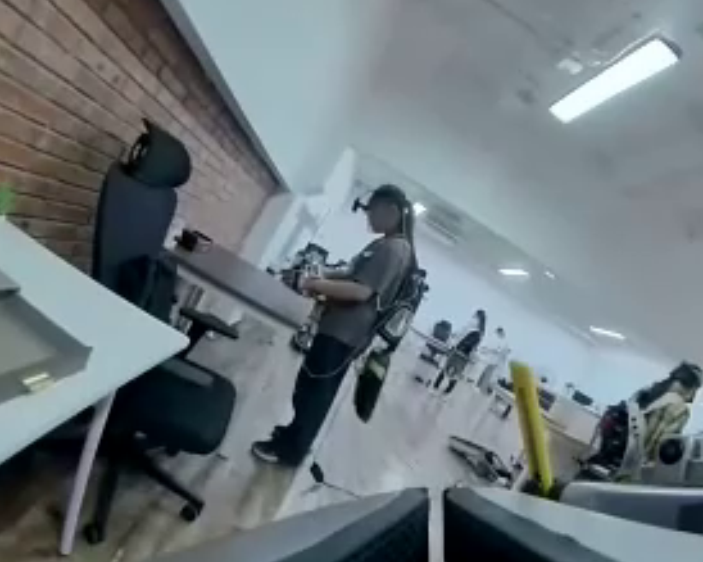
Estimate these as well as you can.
Question: The surface at <337, 296> and the surface at <665, 93>: which is further from the camera?
Answer: surface at <665, 93>

Question: The surface at <640, 265> and the surface at <547, 334>: which is further from the camera?
Answer: surface at <547, 334>

Question: The surface at <83, 357> and the surface at <88, 270>: which is further from the camera?
Answer: surface at <88, 270>

Question: Does the surface at <434, 96> fall at a range of less than 1 m from the camera?
Answer: No.

